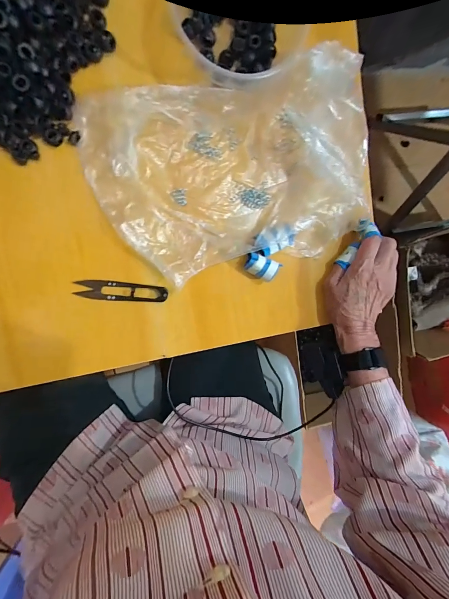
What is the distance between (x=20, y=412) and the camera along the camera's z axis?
15.79 inches

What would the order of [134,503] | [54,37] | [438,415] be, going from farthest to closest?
[438,415], [54,37], [134,503]

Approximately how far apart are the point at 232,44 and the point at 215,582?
48.3 cm

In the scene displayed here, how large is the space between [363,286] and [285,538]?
0.267m

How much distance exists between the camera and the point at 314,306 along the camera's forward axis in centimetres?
40.0

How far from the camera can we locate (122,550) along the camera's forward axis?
20.4cm

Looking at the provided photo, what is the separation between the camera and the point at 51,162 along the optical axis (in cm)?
32.9

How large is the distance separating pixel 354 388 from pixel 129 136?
1.265 ft

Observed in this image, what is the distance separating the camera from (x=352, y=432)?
0.370 m

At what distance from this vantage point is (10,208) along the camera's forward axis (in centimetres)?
32.9

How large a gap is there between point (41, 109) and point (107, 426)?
384 millimetres

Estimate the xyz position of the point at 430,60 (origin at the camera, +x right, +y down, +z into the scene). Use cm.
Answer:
(57.8, -67.0, 85.4)

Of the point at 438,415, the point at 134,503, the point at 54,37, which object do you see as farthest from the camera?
the point at 438,415

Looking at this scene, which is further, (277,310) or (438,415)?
(438,415)

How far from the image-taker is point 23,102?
0.302 metres

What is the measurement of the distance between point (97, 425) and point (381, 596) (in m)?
0.349

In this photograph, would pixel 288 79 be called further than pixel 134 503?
Yes

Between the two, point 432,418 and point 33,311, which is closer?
point 33,311

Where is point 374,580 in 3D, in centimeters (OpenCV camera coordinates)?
(9.8, 18.4, 20.0)

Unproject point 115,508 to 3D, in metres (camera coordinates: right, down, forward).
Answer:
(-0.096, 0.183, 0.267)

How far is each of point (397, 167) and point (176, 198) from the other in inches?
31.04

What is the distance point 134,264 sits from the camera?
0.350 metres

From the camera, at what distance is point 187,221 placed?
14.18 inches
